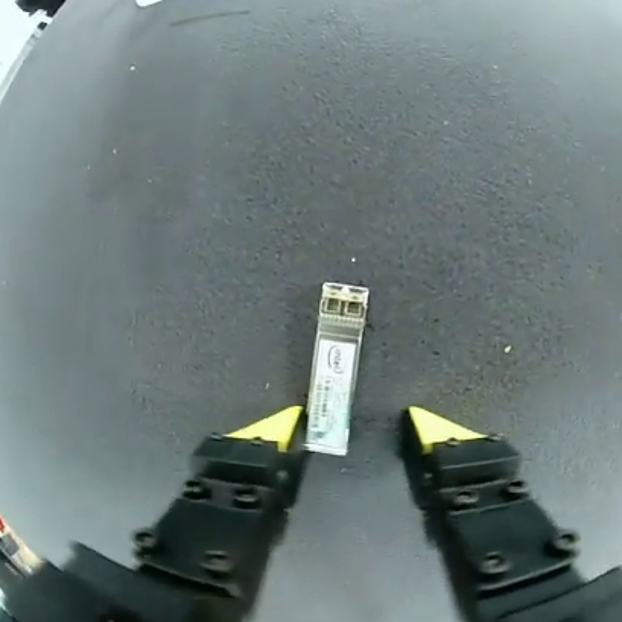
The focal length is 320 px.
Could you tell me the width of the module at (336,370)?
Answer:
13 millimetres
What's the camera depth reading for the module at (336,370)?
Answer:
95 millimetres
